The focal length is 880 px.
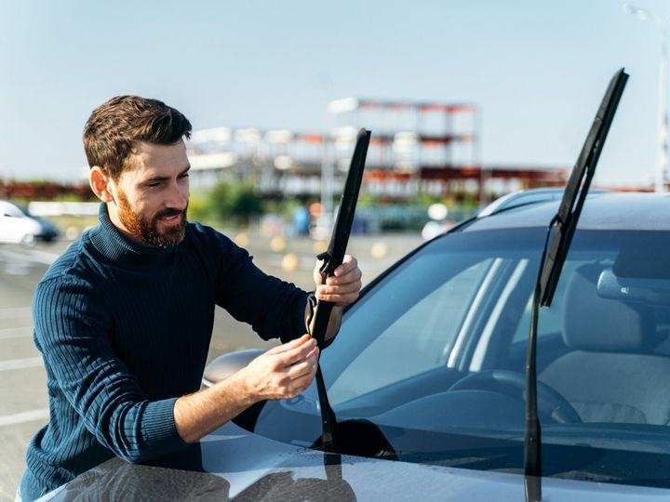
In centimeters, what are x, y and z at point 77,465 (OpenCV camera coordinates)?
(-62, 52, 212)

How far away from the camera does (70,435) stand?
2.14 meters

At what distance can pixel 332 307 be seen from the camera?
2109mm

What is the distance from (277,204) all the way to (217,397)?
65.5 m

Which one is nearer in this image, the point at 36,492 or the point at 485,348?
the point at 36,492

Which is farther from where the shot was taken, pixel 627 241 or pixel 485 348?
pixel 485 348

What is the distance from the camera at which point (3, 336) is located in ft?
32.2

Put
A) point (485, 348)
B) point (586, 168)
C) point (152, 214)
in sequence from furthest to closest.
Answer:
point (485, 348) → point (152, 214) → point (586, 168)

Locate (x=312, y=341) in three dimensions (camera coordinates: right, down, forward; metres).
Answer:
(-0.04, 0.18, 1.71)

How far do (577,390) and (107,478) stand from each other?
1450 mm

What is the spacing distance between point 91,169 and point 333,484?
1.00 metres

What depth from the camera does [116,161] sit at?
211 centimetres

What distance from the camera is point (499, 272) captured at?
327cm

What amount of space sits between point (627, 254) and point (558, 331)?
0.68 m

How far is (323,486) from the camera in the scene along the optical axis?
177cm

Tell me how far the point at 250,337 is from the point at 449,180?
2746 inches

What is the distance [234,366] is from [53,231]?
2918cm

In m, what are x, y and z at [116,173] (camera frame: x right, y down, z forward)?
(-0.53, -0.19, 2.13)

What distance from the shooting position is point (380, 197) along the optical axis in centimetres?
7250

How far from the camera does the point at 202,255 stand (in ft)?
7.82

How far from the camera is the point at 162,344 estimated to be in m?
2.20

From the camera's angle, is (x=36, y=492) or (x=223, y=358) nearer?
(x=36, y=492)

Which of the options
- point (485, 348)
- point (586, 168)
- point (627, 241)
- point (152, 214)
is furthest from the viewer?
point (485, 348)
